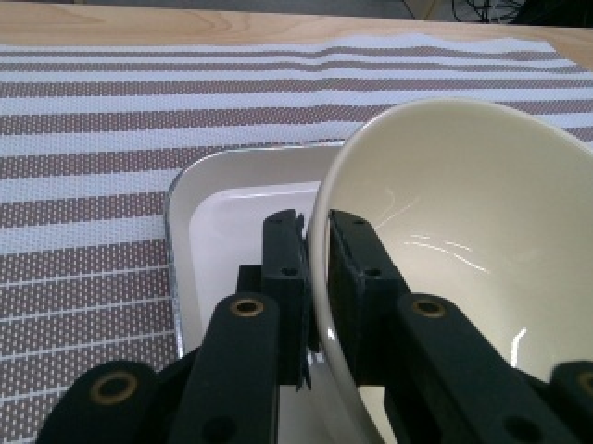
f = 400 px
Less than 0.2 m from the camera: is that where point (301, 19) is? Answer yes or no.

no

depth from camera for point (364, 115)
(Unit: m) Leave out the unit.

0.220

Point (26, 230) is how far from the camera (m)? Leave out the unit.

0.143

Is point (214, 202) nearer to the point the photo was taken from than point (290, 63)? Answer yes or no.

yes

How long would a straight line from point (454, 93) to point (26, 230) be (m)? Leave out the unit.

0.239

Work out which of point (454, 93) and point (421, 241) is closer to the camera.

point (421, 241)

